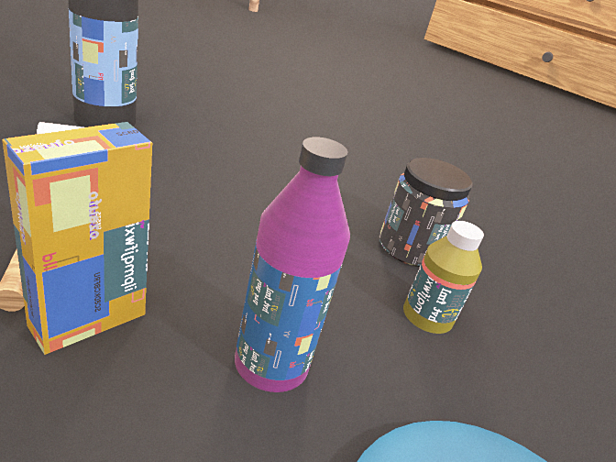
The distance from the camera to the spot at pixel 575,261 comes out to 70.4 cm.
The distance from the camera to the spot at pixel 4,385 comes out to 37.3 cm.
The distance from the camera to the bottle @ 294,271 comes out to 35.2 cm.
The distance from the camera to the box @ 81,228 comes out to 36.3 cm.
